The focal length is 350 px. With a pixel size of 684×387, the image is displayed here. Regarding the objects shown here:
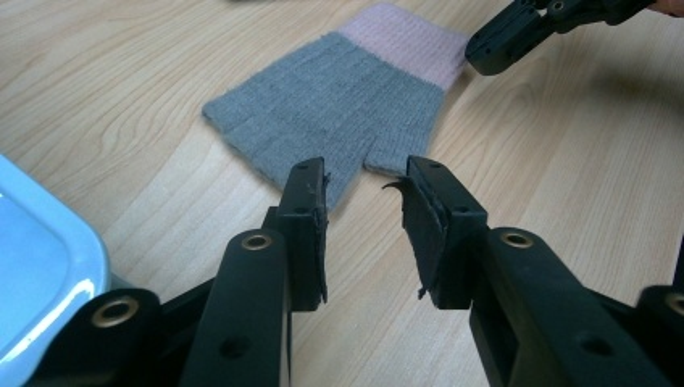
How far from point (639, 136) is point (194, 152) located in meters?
0.283

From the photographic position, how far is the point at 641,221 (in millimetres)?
200

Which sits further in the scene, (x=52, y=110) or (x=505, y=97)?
(x=505, y=97)

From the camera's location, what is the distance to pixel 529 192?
0.655 ft

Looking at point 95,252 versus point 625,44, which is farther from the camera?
point 625,44

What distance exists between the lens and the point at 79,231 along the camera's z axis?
7.4 cm

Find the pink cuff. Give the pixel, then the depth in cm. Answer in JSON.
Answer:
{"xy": [404, 45], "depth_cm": 22.1}

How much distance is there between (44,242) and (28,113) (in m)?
0.079

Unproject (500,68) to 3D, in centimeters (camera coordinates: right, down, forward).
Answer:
(9.3, -7.3, 20.4)

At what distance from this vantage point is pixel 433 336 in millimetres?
156

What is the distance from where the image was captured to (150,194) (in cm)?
17.0

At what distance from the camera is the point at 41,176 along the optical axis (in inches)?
6.55

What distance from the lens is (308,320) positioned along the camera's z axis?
152 mm

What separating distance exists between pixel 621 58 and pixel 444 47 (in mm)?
161

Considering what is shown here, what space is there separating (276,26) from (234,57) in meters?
0.041

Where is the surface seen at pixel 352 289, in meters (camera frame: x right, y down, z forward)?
(0.005, 0.044, 0.161)

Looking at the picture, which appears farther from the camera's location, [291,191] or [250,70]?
[250,70]

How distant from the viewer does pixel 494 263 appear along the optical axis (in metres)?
0.070
